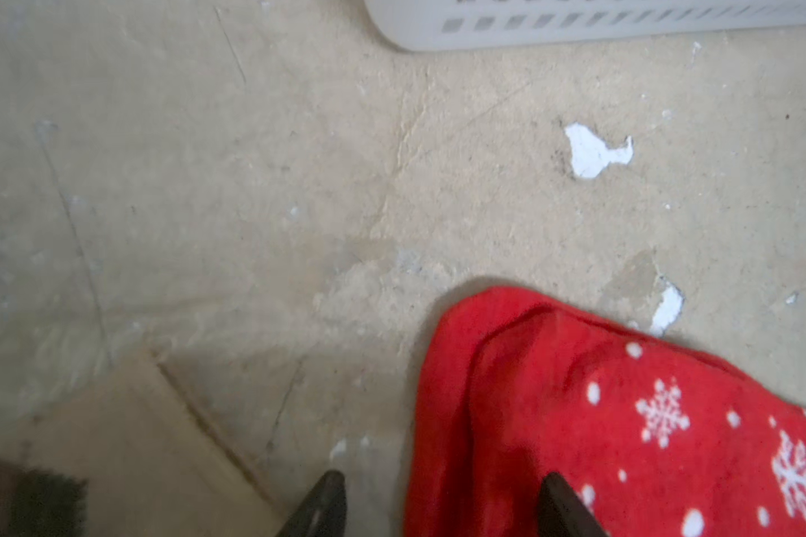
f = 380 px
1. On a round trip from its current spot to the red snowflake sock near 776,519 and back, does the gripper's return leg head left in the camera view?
Yes
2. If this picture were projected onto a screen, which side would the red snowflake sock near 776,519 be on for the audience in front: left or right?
Right
